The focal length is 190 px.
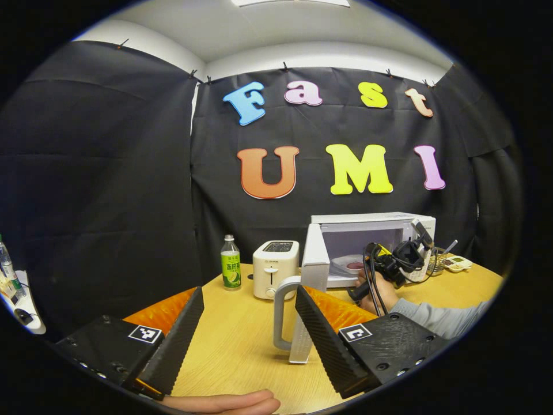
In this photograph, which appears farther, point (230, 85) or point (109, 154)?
point (230, 85)

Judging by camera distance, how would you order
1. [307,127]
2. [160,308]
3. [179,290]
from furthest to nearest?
[307,127]
[179,290]
[160,308]

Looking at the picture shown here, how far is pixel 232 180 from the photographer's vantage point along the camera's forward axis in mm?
910

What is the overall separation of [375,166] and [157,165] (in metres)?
1.071

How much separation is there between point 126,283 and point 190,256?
1.231 feet

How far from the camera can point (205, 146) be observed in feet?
3.051

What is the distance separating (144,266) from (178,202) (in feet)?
1.274

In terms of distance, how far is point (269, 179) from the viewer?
898 mm

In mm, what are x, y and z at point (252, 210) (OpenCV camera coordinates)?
(-116, 18, 896)

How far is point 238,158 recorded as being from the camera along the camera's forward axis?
36.18 inches

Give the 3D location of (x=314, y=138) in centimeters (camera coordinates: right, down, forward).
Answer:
(20.8, -40.5, 89.0)

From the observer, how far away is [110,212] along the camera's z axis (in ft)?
1.652

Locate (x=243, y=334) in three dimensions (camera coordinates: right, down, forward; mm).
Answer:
(-60, 308, 302)

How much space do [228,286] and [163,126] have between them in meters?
0.885

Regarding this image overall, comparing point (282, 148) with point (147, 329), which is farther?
point (282, 148)

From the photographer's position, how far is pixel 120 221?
0.538m

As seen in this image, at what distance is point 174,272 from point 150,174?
546 millimetres

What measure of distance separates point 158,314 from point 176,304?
0.063 ft

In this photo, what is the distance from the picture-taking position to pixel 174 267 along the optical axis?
0.749 meters

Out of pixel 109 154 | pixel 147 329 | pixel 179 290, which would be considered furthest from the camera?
pixel 179 290

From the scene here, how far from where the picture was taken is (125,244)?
1.798ft

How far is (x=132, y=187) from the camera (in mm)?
596
